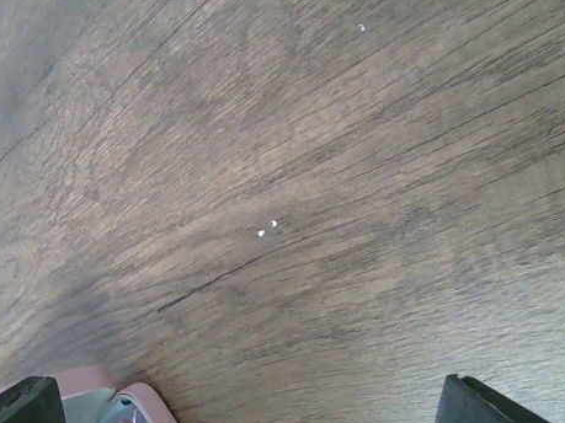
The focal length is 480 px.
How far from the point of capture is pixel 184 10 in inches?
8.51

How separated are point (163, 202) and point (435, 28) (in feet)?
0.470

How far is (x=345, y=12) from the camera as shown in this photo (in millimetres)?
177

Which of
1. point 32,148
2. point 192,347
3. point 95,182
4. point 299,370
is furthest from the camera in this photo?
point 32,148

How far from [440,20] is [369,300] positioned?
0.100 meters

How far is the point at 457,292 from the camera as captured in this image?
167 mm

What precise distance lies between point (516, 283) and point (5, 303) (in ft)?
1.102

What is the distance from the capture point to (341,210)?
186 millimetres

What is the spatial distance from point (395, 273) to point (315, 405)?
7.0 centimetres

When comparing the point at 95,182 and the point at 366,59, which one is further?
the point at 95,182

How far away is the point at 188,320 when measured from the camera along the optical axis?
0.778 feet

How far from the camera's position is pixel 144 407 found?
9.59 inches

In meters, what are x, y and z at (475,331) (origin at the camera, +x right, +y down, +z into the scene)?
(0.065, 0.041, 0.165)

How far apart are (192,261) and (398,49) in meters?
0.130

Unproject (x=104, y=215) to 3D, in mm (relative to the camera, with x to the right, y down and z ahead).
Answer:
(-100, 2, 263)

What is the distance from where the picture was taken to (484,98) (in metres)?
0.156

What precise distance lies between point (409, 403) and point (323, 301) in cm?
4.9

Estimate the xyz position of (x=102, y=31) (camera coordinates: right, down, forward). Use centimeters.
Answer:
(-9.4, -9.4, 24.6)

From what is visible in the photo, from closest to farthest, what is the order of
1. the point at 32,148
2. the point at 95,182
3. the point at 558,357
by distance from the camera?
the point at 558,357
the point at 95,182
the point at 32,148

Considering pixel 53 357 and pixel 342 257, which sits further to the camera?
pixel 53 357

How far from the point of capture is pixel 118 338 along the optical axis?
0.884 ft

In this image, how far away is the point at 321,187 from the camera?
19.0 centimetres
